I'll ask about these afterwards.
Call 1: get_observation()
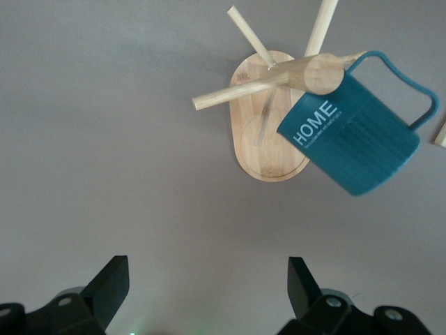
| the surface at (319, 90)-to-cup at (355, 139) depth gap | 0.044 meters |
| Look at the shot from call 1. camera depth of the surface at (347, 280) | 0.577 meters |
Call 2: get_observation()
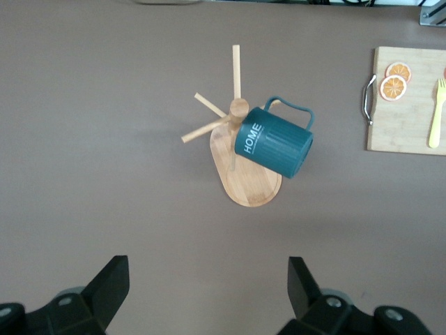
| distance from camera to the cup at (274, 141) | 0.382 meters |
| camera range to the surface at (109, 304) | 0.129 meters |
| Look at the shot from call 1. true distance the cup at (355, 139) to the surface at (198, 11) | 0.327 meters |
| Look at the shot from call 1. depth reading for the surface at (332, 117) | 0.214 meters |
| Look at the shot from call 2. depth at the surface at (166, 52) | 0.626 meters |
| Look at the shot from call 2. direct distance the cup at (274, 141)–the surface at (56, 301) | 0.321 meters |
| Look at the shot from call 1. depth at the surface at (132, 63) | 0.435 meters |
